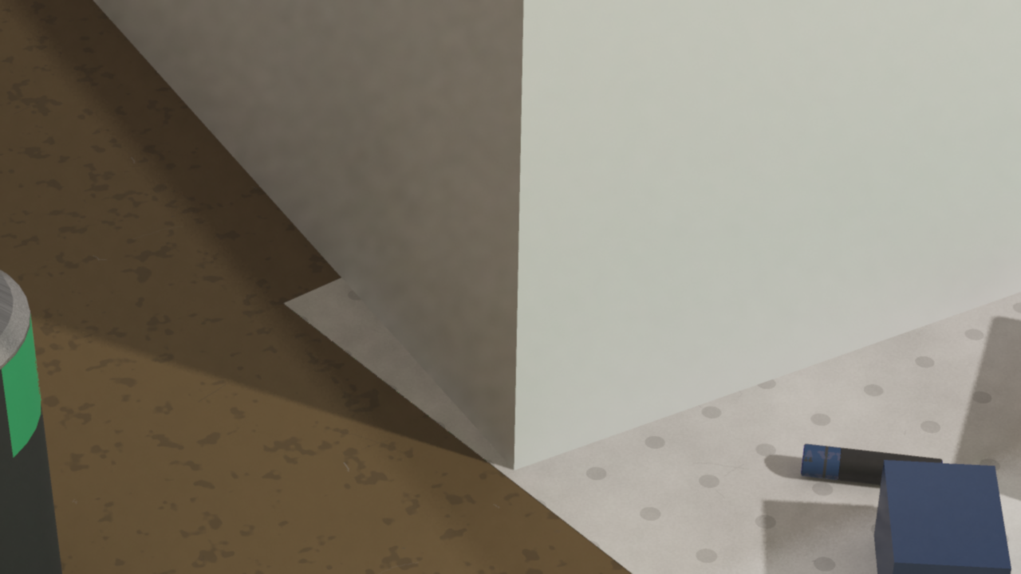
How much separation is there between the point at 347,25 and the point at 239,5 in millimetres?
96

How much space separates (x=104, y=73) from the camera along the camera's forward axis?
97.2 cm

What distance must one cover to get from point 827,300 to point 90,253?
0.873 ft

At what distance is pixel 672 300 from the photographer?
764mm

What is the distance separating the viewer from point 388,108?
0.78 meters

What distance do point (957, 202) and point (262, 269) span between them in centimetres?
24.6

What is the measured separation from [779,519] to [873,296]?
102 millimetres

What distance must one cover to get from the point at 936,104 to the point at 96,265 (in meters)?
0.30

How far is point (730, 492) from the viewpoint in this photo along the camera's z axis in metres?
0.76

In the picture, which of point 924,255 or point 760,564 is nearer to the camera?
point 760,564

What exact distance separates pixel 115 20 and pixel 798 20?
375 mm

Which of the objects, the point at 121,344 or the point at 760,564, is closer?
the point at 760,564

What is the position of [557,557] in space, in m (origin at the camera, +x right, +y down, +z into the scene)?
(0.014, 0.083, 0.733)

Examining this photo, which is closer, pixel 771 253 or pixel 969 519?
pixel 969 519

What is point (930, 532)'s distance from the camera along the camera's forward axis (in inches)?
27.52

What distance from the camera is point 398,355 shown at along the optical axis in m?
0.82

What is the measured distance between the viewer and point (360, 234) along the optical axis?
0.83 metres

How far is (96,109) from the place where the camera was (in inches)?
37.33

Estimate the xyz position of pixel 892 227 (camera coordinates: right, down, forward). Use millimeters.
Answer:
(128, -20, 800)

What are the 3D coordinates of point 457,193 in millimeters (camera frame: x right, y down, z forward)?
(-17, -29, 746)

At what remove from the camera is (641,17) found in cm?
69.5
